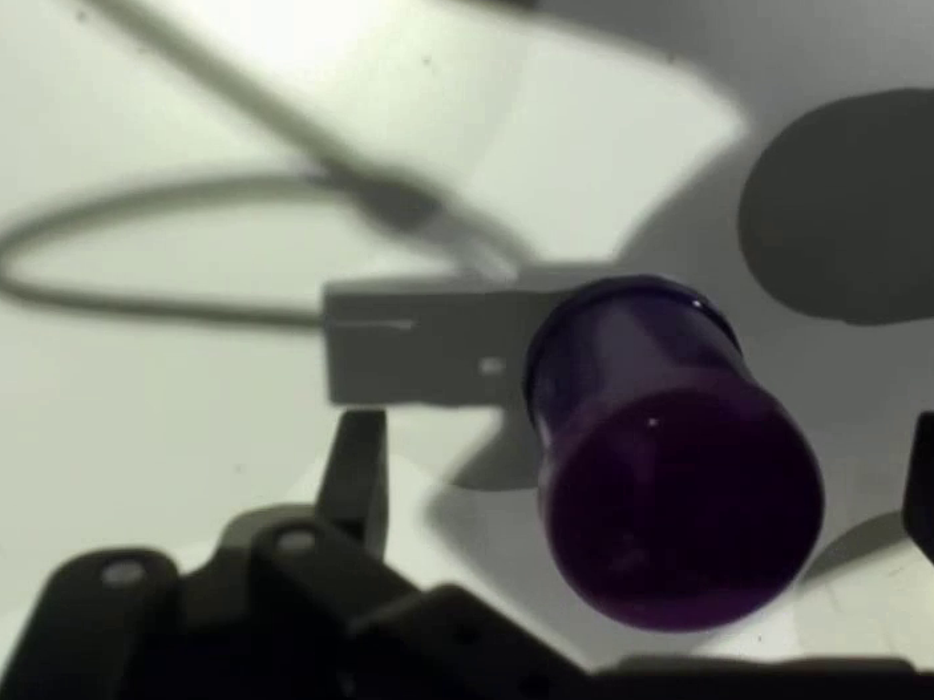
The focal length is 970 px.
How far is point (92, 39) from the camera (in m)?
0.183
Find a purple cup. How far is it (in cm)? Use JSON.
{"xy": [679, 468], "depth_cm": 13.9}
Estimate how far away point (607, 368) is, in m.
0.157
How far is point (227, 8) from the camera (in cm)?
18.1
